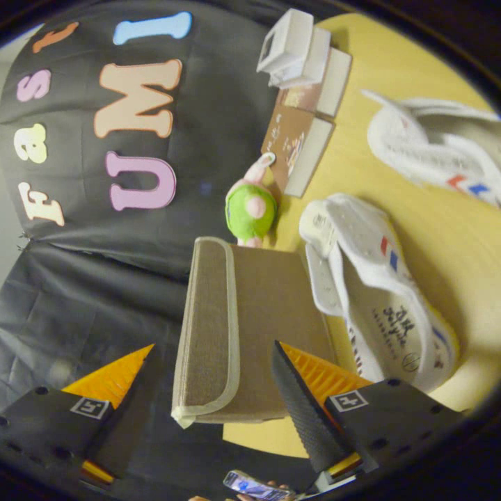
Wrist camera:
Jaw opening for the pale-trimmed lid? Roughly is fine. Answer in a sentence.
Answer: To fit around the pale-trimmed lid, the fingers should spread 53 millimeters.
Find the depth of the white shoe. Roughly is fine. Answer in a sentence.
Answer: Measured from the camera, the white shoe is 145 millimeters away.
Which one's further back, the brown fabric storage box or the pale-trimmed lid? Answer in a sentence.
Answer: Given the brown fabric storage box and the pale-trimmed lid, the farther one from the lens is the brown fabric storage box.
